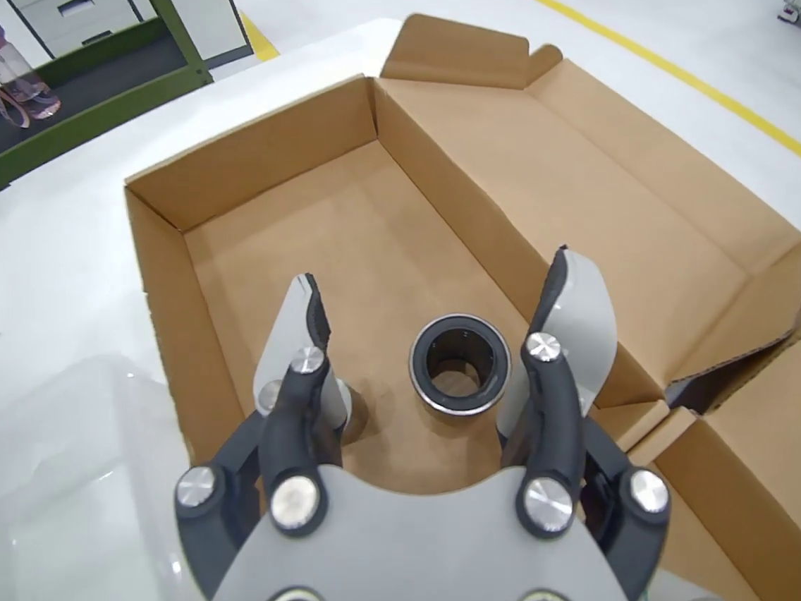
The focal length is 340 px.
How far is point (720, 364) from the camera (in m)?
0.153
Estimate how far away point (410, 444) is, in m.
0.215
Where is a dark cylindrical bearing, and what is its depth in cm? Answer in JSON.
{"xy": [456, 340], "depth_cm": 19.0}
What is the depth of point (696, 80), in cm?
140.0
